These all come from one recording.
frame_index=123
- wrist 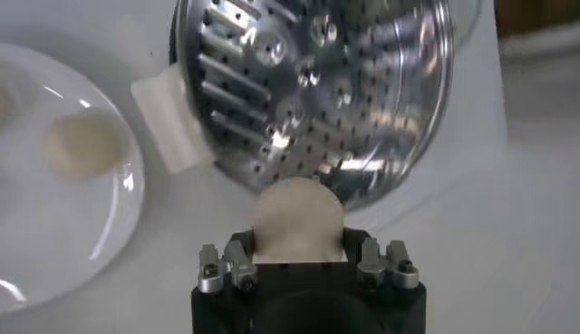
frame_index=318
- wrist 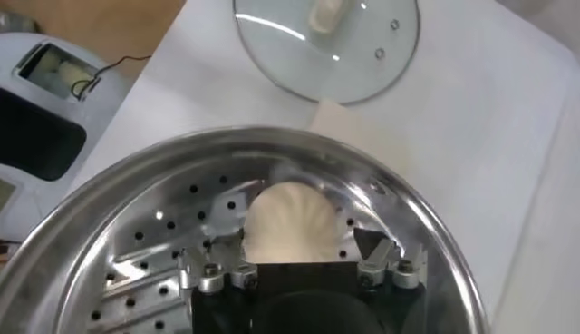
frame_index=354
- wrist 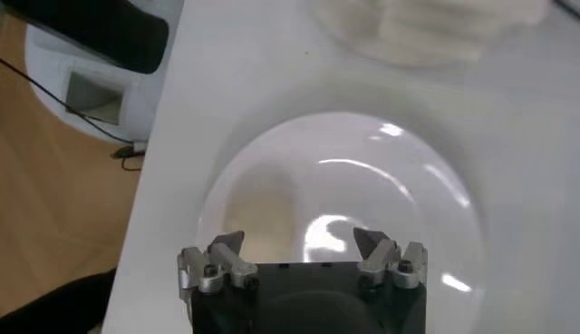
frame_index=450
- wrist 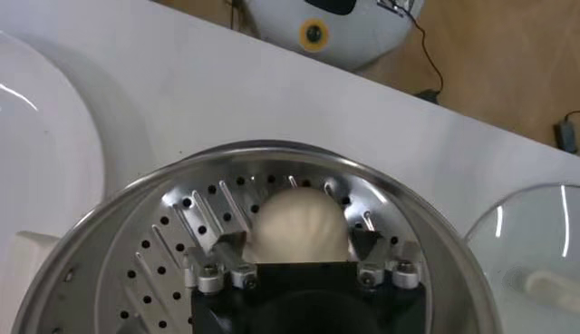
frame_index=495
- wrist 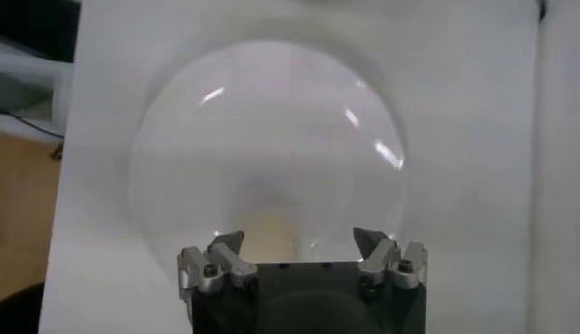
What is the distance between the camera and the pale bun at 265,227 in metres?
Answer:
0.36
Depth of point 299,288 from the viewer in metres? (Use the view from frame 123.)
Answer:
0.15
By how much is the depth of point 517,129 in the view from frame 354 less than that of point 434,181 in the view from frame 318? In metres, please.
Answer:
0.09
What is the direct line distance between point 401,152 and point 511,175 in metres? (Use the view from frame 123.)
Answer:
0.63
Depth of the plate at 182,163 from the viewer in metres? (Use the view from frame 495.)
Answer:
0.35
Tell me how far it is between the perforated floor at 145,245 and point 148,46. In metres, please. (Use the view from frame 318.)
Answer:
1.11
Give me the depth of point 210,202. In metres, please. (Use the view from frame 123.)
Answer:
0.48
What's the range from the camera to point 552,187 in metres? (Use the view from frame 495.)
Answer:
0.38
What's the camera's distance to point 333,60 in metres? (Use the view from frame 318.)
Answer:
0.43
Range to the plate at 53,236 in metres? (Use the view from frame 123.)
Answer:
0.39
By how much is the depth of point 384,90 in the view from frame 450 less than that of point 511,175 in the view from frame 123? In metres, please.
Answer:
0.41
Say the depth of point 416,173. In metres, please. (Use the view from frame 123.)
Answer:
0.65
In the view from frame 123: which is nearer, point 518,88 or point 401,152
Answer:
point 401,152
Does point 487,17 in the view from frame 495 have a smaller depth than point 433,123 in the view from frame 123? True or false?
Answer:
false
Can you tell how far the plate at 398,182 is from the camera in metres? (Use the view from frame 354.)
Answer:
0.35
